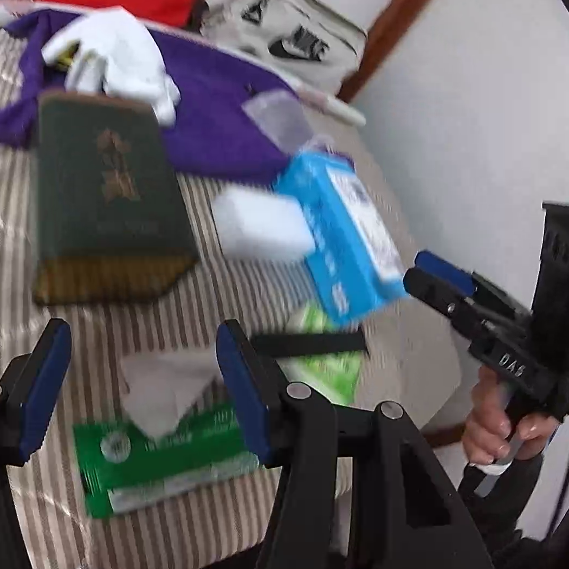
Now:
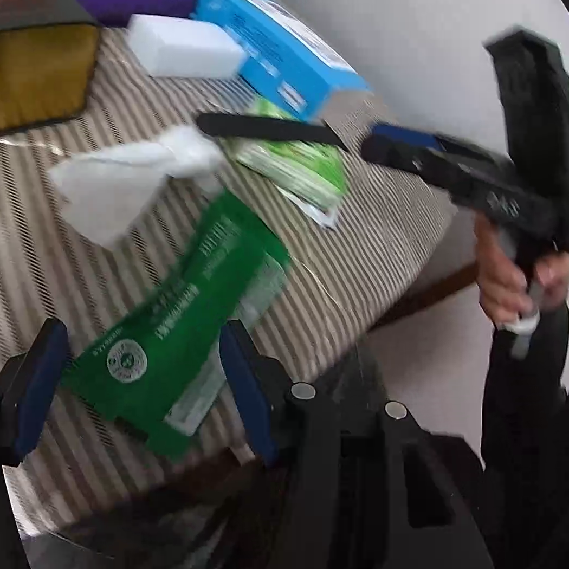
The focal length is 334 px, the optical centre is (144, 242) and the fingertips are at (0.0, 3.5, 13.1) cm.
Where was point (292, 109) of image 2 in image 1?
[336, 313]
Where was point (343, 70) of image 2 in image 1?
[391, 279]
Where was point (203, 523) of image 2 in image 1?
out of view
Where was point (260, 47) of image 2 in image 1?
[329, 240]
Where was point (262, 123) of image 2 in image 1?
[303, 339]
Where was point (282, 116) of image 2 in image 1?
[324, 326]
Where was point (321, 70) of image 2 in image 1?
[372, 284]
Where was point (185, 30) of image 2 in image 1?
[267, 212]
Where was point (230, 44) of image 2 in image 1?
[303, 232]
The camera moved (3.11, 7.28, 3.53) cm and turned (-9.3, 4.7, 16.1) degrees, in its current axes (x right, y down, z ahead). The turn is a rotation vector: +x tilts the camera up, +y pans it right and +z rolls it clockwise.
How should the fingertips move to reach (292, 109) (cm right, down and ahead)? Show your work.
In image 1: (336, 313)
Lens distortion: too large to triangulate
Depth by eye ≈ 22.2 cm
Right of the camera ≈ 11.3 cm
Down from the camera ≈ -10.1 cm
Offset = (right, down, depth) - fingertips = (11.3, -10.1, 22.2) - (0.0, 3.5, 13.1) = (11.3, -13.6, 9.1) cm
Is that point where the fingertips would close? no
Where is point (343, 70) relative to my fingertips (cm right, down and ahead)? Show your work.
In image 1: (391, 279)
Lens distortion: too large to triangulate
Depth by eye ≈ 20.6 cm
Right of the camera ≈ 16.0 cm
Down from the camera ≈ -13.8 cm
Offset = (right, down, depth) - fingertips = (16.0, -13.8, 20.6) - (0.0, 3.5, 13.1) = (16.0, -17.3, 7.5) cm
Is that point where the fingertips would close? no
